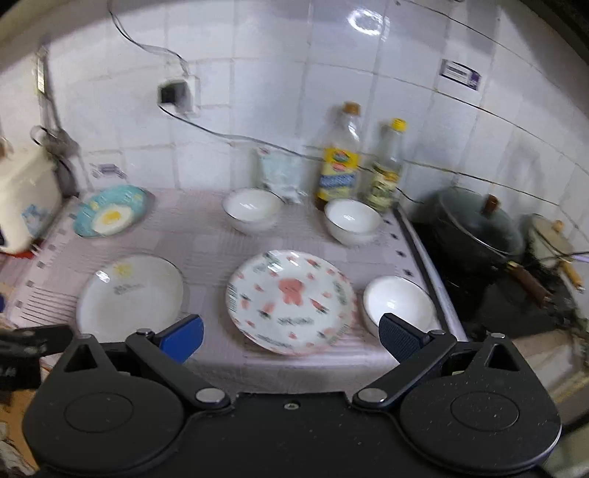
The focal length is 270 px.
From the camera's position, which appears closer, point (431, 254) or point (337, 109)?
point (337, 109)

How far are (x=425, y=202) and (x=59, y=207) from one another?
1.068m

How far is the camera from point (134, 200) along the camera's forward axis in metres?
0.609

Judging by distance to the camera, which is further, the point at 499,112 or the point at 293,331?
the point at 499,112

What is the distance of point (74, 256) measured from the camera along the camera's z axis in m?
0.472

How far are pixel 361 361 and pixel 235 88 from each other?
0.587 metres

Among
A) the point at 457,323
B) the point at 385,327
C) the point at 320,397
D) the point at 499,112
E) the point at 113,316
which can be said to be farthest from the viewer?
the point at 499,112

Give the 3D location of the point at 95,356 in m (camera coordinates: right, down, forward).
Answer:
(-0.061, 0.032, 0.065)

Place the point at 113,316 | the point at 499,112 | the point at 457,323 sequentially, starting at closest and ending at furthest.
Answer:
the point at 113,316, the point at 457,323, the point at 499,112

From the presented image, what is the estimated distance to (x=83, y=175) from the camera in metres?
0.613

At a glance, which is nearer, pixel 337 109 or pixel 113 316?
pixel 113 316

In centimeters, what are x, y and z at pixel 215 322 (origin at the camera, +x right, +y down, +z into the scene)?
(-11.8, 10.7, 41.3)

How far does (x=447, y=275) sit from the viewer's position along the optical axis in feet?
1.896

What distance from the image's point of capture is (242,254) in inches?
20.72

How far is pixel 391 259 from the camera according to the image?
55.8cm

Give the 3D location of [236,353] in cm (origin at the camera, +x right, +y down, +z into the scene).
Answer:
(-8.1, 14.6, 38.0)

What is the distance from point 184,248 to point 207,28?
0.474 m

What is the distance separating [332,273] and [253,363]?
206 millimetres

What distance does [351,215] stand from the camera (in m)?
0.593

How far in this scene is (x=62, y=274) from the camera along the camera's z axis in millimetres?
433

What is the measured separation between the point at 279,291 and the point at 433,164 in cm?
53.6

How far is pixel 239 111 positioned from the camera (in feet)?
1.797

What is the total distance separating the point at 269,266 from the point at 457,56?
0.650 m
